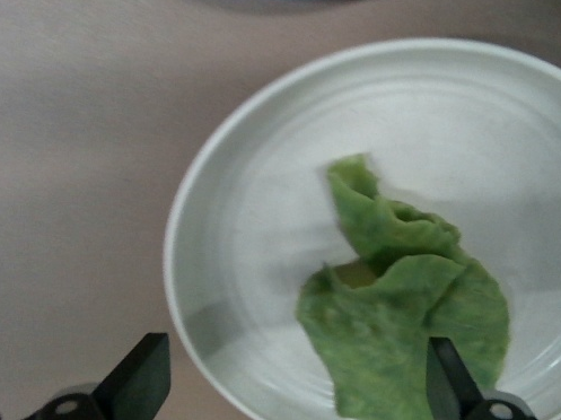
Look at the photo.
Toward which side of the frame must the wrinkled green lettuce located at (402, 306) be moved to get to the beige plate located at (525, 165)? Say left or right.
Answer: right
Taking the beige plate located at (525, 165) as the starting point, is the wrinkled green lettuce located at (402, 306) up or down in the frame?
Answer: down
